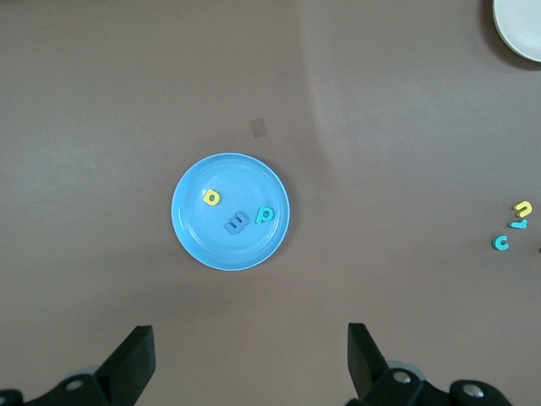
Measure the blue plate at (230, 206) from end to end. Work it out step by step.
Real span ≈ 19.8 cm
Endpoints: (230, 153), (230, 270)
Apparent span = 270 - 153 = 117 px
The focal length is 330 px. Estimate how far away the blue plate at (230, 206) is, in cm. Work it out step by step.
Distance = focal length · real span / apparent span = 330 · 19.8 / 117 = 55.8 cm
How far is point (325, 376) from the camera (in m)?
0.59
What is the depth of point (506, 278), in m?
0.57
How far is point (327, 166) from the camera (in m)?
0.56
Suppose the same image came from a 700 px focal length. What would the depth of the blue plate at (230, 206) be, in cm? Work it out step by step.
Distance = focal length · real span / apparent span = 700 · 19.8 / 117 = 118.5 cm
